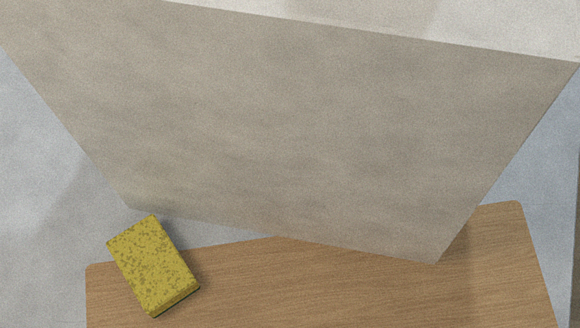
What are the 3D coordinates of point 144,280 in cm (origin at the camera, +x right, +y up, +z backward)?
(-15.2, -12.2, -68.4)

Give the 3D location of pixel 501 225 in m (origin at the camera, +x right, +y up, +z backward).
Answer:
(0.236, -0.069, -0.731)

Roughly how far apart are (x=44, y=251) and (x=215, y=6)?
48.8cm

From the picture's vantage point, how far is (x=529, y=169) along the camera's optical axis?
757mm

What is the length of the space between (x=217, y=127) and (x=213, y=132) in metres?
0.011

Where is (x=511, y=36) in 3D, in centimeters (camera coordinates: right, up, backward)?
(11.4, 6.6, -33.6)

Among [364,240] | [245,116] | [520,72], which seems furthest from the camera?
[364,240]

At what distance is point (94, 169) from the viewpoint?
77.2 cm

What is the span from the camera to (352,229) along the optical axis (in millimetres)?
656

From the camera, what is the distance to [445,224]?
58.9 centimetres

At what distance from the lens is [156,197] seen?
690 mm

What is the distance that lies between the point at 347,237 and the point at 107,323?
27.3 cm

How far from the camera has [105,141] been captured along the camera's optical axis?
56.6 centimetres

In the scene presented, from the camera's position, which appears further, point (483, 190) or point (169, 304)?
point (169, 304)

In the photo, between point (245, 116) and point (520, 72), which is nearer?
point (520, 72)

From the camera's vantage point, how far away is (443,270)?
0.713 metres

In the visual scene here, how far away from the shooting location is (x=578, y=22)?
33.8 centimetres

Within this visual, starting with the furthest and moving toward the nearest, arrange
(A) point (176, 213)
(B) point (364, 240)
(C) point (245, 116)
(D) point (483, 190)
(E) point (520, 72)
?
(A) point (176, 213), (B) point (364, 240), (D) point (483, 190), (C) point (245, 116), (E) point (520, 72)

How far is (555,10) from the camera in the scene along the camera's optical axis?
341mm

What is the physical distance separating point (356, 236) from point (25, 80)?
46.4 centimetres

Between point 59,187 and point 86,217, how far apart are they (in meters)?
0.052

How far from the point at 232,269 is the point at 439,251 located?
22.4 cm

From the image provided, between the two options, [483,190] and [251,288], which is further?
[251,288]
